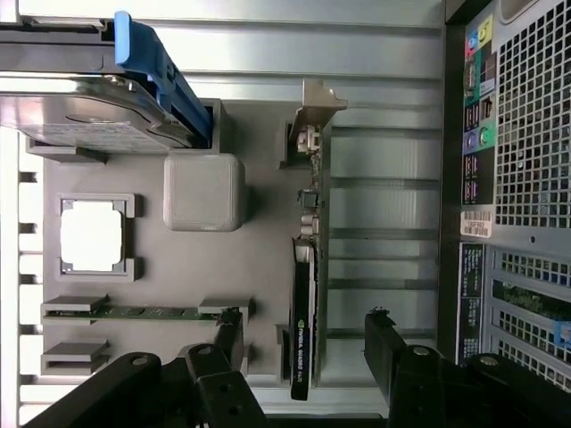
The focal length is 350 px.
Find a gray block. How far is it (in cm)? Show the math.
Location: (202, 192)
Edge pixels: (163, 189), (244, 189)
Span in pixels = 244 − 163 = 81 px
Real span ≈ 3.0 cm
Depth = focal length × real span ÷ span in pixels = 350 × 3.0 ÷ 81 = 13.0 cm
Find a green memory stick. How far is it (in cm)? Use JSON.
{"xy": [134, 312], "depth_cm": 25.1}
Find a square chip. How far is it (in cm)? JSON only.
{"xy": [91, 234], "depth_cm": 25.0}
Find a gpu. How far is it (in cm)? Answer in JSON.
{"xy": [304, 276], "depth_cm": 19.4}
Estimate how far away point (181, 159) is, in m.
0.128
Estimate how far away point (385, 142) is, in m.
0.273
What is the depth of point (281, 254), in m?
0.271
